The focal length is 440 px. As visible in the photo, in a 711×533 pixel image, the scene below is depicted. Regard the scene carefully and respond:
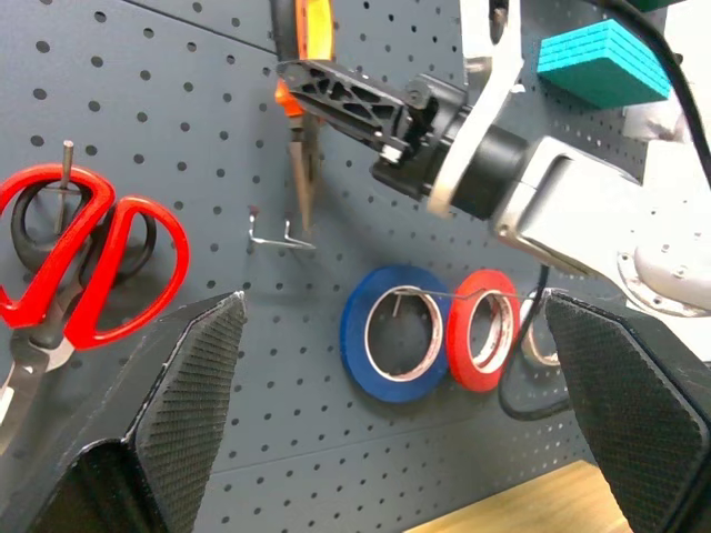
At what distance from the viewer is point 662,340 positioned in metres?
0.07

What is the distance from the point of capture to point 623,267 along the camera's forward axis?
201 mm

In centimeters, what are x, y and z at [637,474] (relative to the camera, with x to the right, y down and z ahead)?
(4.7, 3.4, 7.2)

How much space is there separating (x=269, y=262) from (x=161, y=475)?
9.90 inches

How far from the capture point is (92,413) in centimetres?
6.1

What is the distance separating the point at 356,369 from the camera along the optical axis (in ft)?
1.18

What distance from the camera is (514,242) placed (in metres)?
0.22

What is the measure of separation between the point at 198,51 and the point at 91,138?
0.09 meters

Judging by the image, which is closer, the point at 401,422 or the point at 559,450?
the point at 401,422

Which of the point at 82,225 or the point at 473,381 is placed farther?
the point at 473,381

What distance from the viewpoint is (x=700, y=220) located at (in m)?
0.19

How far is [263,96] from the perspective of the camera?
296mm

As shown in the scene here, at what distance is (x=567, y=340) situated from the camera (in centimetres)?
9.8

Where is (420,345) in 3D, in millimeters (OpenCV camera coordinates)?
(60, 72, 404)

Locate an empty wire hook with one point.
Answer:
(259, 240)

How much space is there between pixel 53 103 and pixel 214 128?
3.43 inches

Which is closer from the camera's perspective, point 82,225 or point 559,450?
point 82,225

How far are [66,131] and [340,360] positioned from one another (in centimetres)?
24.4
